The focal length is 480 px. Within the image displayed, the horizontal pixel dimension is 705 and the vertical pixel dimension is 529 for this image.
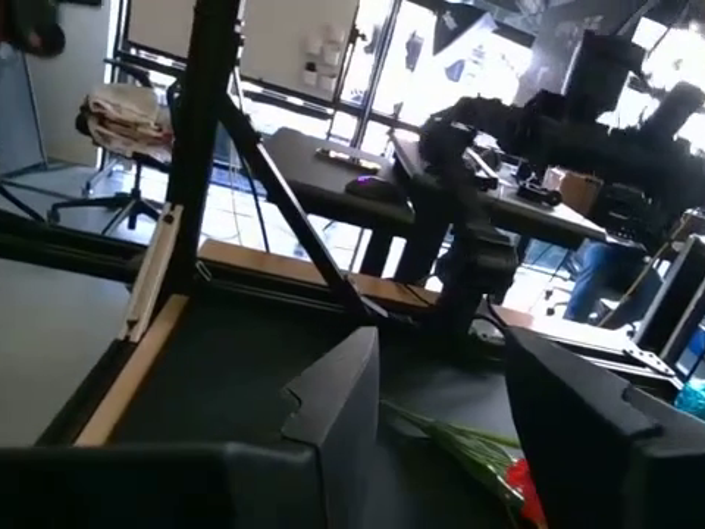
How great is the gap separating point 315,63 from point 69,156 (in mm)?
1617

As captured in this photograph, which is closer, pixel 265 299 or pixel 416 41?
pixel 265 299

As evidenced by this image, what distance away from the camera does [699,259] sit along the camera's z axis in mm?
2167

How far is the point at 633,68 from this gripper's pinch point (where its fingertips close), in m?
0.443

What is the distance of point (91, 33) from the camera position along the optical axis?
9.304ft

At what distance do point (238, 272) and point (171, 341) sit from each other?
17.0cm

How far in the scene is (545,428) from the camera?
0.079 meters

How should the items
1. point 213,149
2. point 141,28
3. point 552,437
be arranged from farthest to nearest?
1. point 141,28
2. point 213,149
3. point 552,437

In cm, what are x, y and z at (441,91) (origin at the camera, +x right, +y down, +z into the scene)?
(58.7, -112.7, 307.1)

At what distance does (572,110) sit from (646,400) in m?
0.460

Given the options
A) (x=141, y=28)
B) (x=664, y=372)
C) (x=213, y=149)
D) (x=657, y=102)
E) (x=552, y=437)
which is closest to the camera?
(x=552, y=437)

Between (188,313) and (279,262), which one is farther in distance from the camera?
(279,262)

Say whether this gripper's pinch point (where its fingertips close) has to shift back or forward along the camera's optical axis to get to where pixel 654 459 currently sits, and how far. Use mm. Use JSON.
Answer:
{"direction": "back", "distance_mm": 57}

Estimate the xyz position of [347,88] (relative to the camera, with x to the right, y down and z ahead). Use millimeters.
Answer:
(-24, -1152, 3155)

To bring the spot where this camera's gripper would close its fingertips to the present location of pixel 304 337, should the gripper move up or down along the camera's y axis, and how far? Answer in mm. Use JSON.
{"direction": "down", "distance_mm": 68}

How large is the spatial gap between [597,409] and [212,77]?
523 millimetres

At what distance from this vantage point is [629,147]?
0.424 m

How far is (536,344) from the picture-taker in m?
0.088

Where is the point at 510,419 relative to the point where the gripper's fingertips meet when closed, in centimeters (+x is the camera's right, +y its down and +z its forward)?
(15.8, 15.8, 41.9)

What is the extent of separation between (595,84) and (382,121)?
2872mm

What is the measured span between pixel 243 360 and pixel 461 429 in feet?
0.765

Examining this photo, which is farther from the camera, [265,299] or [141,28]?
[141,28]

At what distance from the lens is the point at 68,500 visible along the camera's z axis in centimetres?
3.8

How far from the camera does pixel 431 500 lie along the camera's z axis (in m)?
0.392

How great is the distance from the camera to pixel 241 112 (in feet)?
1.730

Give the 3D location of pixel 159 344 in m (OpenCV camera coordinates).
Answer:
(-0.190, 0.080, 0.496)

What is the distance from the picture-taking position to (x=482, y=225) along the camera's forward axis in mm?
613
